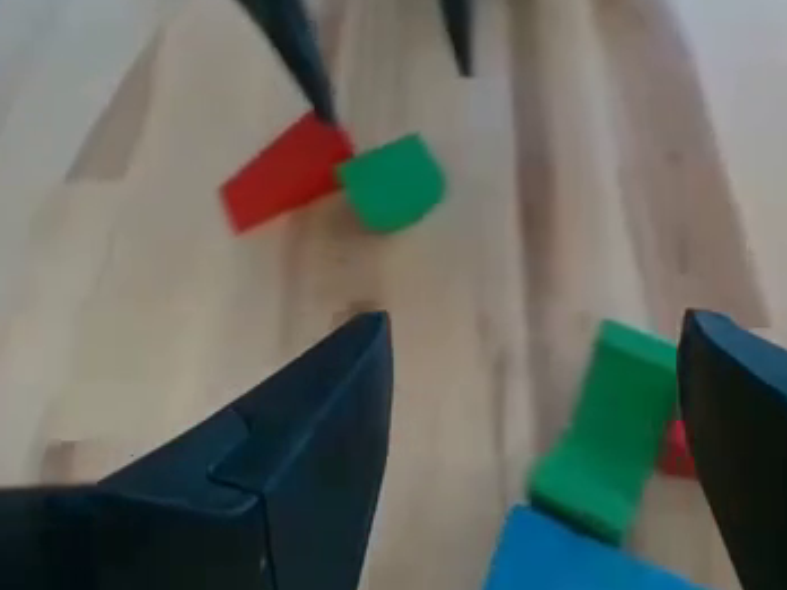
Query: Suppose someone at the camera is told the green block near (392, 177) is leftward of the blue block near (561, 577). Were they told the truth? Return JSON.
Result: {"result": "yes"}
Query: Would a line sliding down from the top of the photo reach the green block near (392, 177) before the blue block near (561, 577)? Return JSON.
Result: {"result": "yes"}
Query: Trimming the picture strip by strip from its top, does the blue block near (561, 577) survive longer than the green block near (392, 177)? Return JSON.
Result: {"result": "yes"}
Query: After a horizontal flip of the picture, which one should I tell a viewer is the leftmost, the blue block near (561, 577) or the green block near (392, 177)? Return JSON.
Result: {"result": "the blue block"}
